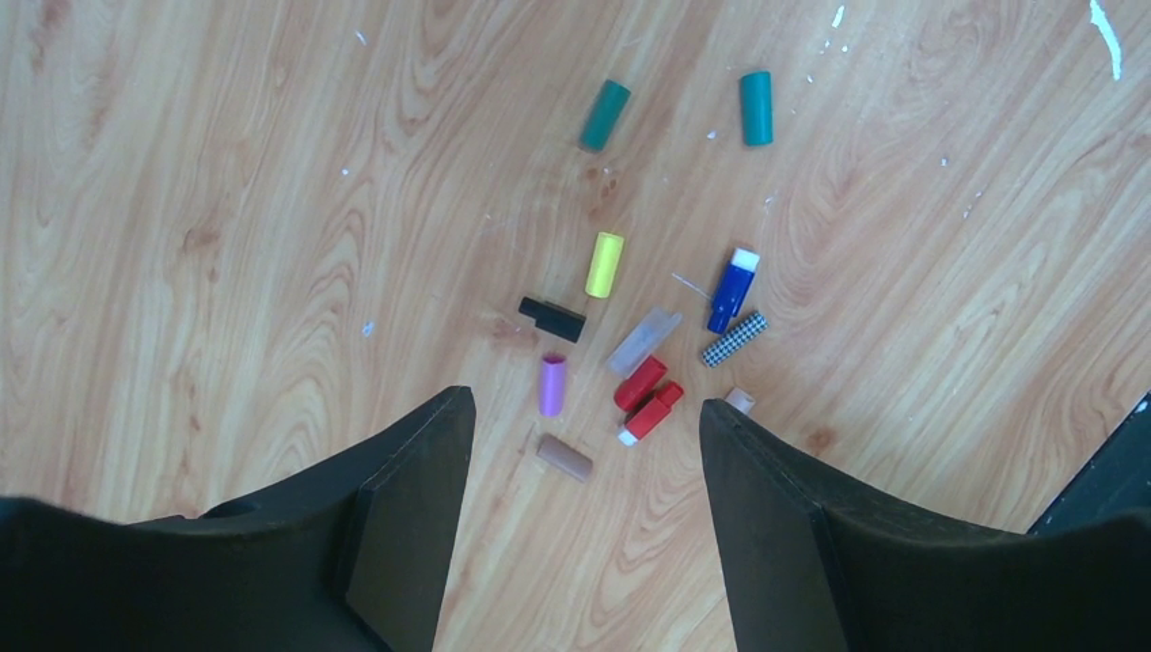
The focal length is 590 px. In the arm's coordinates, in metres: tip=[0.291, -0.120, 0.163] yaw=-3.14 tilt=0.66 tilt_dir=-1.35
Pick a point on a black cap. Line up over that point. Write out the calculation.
Black cap: pixel (557, 319)
Going straight down, the gripper lands at: (637, 301)
Error right in the image ≈ -0.038 m
Error up in the image ≈ -0.009 m
Image right, in the arm's axes = (cos(yaw), sin(yaw)) = (cos(-3.14), sin(-3.14)) = (-1.000, -0.002)
Image up, in the arm's axes = (-sin(yaw), cos(yaw)) = (0.002, -1.000)
Move = error right * image right + error up * image up = -0.038 * (-1.000, -0.002) + (-0.009) * (0.002, -1.000) = (0.038, 0.009) m
New position = tip + move = (0.291, -0.120) + (0.038, 0.009) = (0.329, -0.111) m
Distance to move = sqrt(0.038^2 + 0.009^2) = 0.039 m
Lined up before moving (within 0.02 m)? 0.039 >= 0.02, so no
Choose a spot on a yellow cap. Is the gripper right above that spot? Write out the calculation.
Yellow cap: pixel (610, 243)
Going straight down, the gripper lands at: (637, 301)
Error right in the image ≈ -0.013 m
Error up in the image ≈ 0.029 m
Image right, in the arm's axes = (cos(yaw), sin(yaw)) = (cos(-3.14), sin(-3.14)) = (-1.000, -0.002)
Image up, in the arm's axes = (-sin(yaw), cos(yaw)) = (0.002, -1.000)
Move = error right * image right + error up * image up = -0.013 * (-1.000, -0.002) + 0.029 * (0.002, -1.000) = (0.013, -0.029) m
New position = tip + move = (0.291, -0.120) + (0.013, -0.029) = (0.304, -0.149) m
Distance to move = sqrt(0.013^2 + (-0.029)^2) = 0.032 m
Lined up (within 0.02 m)? 0.032 >= 0.02, so no
